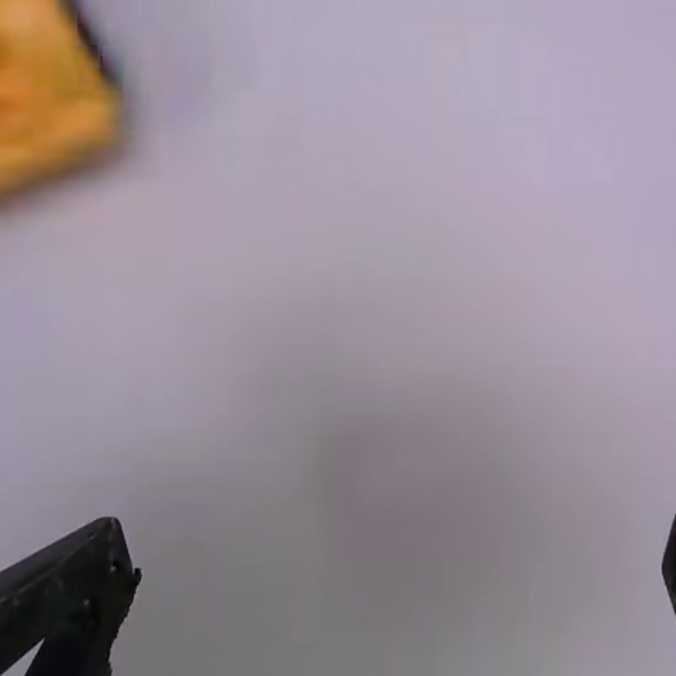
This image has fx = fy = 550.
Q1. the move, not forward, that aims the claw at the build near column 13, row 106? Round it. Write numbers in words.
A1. left by three inches and up by three inches

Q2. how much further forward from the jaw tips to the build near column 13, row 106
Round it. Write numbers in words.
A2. two inches

